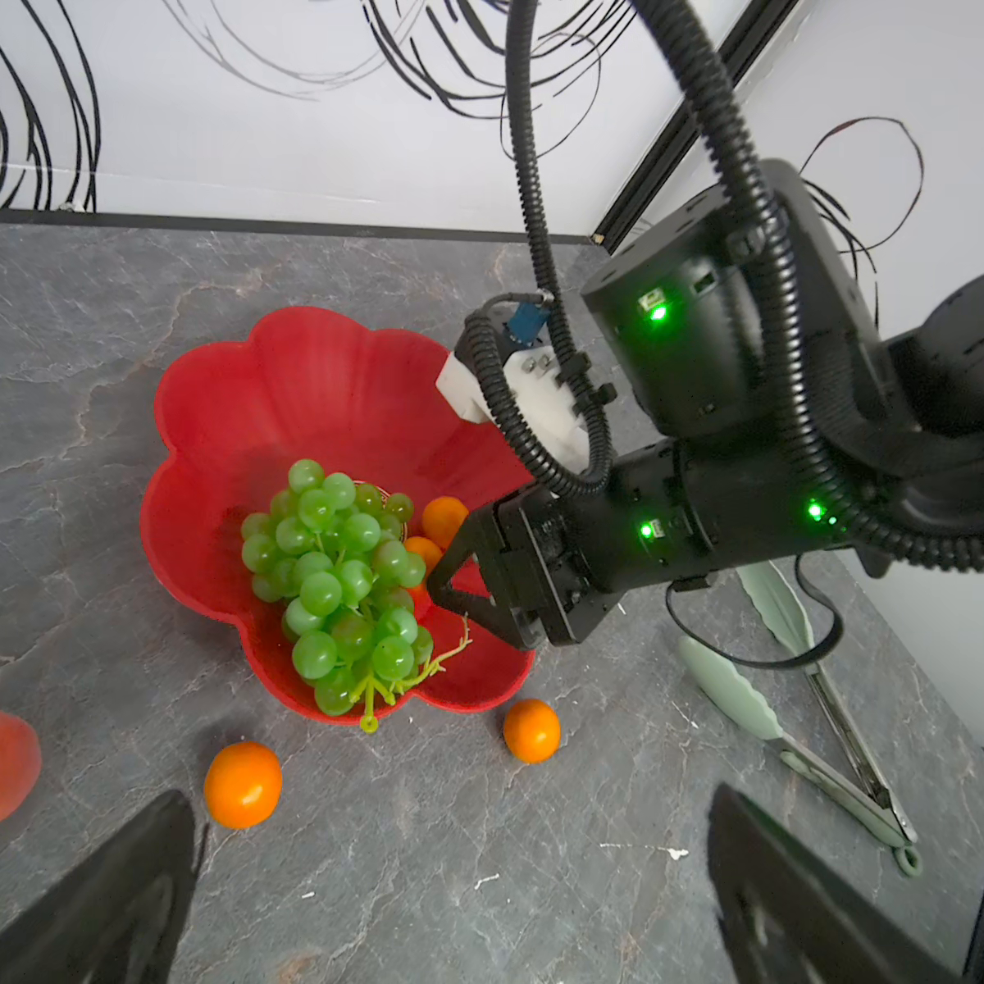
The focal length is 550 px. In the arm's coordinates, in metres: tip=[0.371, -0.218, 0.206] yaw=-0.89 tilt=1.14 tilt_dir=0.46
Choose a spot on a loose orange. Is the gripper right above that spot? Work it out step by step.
Loose orange: pixel (243, 783)
Where the gripper would land: (255, 884)
Gap right in the picture ≈ -0.015 m
Gap up in the picture ≈ 0.032 m
Picture right, in the arm's axes = (cos(yaw), sin(yaw)) = (cos(-0.89), sin(-0.89)) = (0.629, -0.777)
Picture up, in the arm's axes = (-sin(yaw), cos(yaw)) = (0.777, 0.629)
Move = gap right * picture right + gap up * picture up = -0.015 * (0.629, -0.777) + 0.032 * (0.777, 0.629) = (0.015, 0.032) m
New position = tip + move = (0.371, -0.218) + (0.015, 0.032) = (0.386, -0.186) m
Length of the move = sqrt(0.015^2 + 0.032^2) = 0.035 m
Lined up (within 0.02 m)? 0.035 >= 0.02, so no
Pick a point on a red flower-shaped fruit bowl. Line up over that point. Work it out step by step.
Red flower-shaped fruit bowl: pixel (302, 382)
Where the gripper would land: (255, 884)
Gap right in the picture ≈ -0.025 m (as if seen from straight overhead; perspective puts the point's pixel right of the landing spot)
Gap up in the picture ≈ 0.255 m
Picture right, in the arm's axes = (cos(yaw), sin(yaw)) = (cos(-0.89), sin(-0.89)) = (0.629, -0.777)
Picture up, in the arm's axes = (-sin(yaw), cos(yaw)) = (0.777, 0.629)
Move = gap right * picture right + gap up * picture up = -0.025 * (0.629, -0.777) + 0.255 * (0.777, 0.629) = (0.182, 0.180) m
New position = tip + move = (0.371, -0.218) + (0.182, 0.180) = (0.553, -0.038) m
Length of the move = sqrt(0.182^2 + 0.180^2) = 0.256 m
Lined up to begin with (within 0.02 m)? 0.256 >= 0.02, so no
